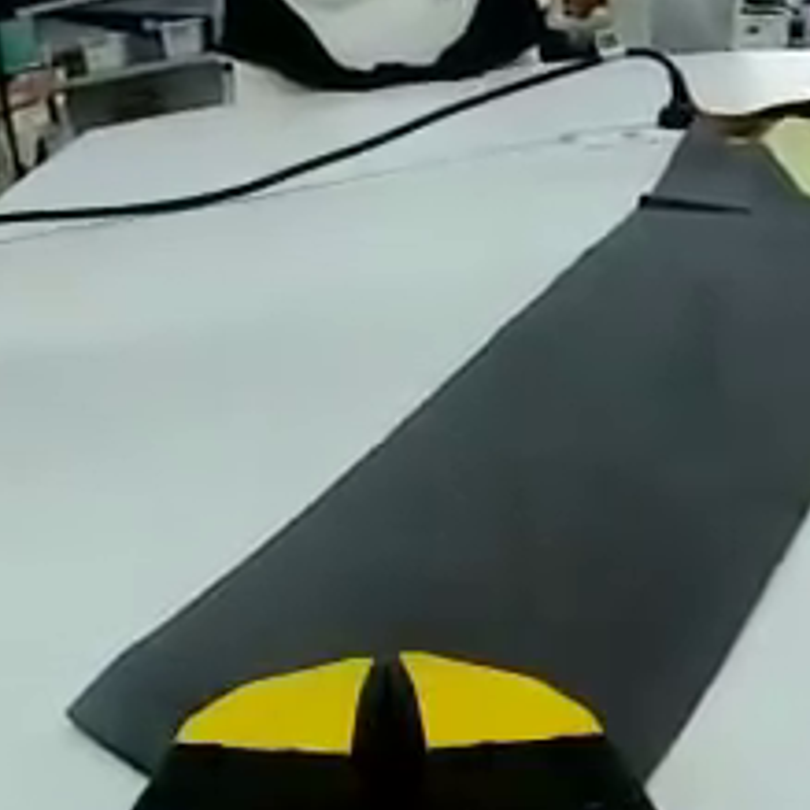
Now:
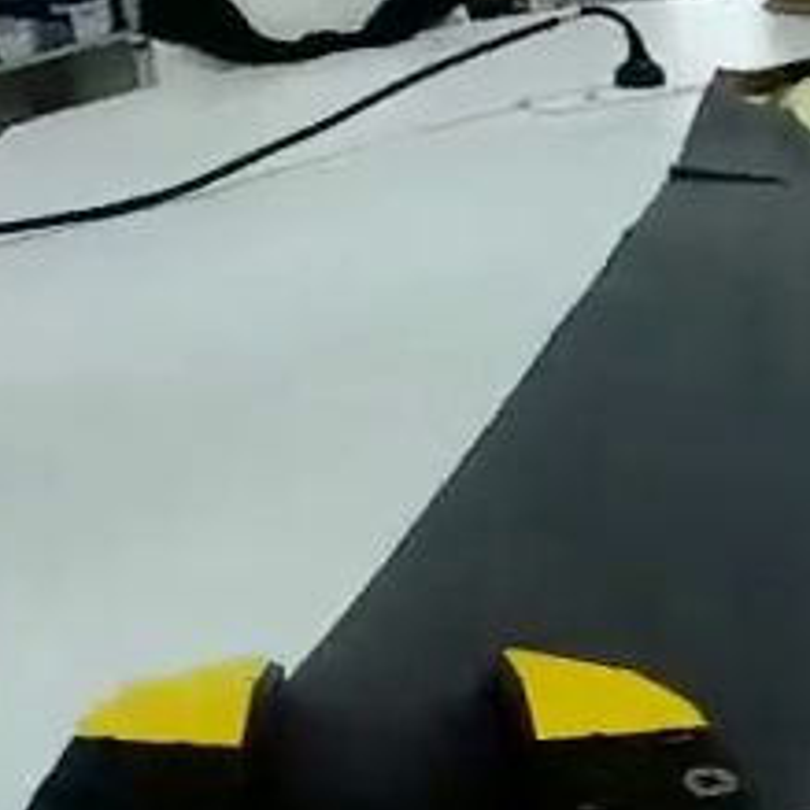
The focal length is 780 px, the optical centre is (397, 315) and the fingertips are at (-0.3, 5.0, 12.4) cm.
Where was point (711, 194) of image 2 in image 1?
[676, 220]
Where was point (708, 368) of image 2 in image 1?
[630, 377]
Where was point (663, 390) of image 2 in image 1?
[592, 390]
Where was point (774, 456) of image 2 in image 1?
[673, 457]
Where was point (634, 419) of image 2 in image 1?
[547, 422]
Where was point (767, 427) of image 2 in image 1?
[675, 431]
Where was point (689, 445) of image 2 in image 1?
[598, 439]
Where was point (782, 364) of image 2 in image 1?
[702, 378]
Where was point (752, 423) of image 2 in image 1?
[662, 426]
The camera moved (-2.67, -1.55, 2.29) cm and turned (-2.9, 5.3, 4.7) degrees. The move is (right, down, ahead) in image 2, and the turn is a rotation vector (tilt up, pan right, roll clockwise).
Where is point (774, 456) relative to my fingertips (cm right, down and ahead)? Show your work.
In image 1: (673, 457)
Lens distortion: too large to triangulate
Depth ≈ 15.0 cm
Right of the camera ≈ 8.0 cm
Down from the camera ≈ 3.0 cm
From the fingertips = (right, down, depth) − fingertips = (8.0, 3.0, 15.0) − (-0.3, 5.0, 12.4) = (8.3, -2.0, 2.6) cm
Would the fingertips close on that exact spot? no
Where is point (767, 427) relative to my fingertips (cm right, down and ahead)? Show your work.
In image 1: (675, 431)
Lens distortion: too large to triangulate
Depth ≈ 15.8 cm
Right of the camera ≈ 8.2 cm
Down from the camera ≈ 2.5 cm
From the fingertips = (right, down, depth) − fingertips = (8.2, 2.5, 15.8) − (-0.3, 5.0, 12.4) = (8.5, -2.5, 3.4) cm
Would the fingertips close on that exact spot? no
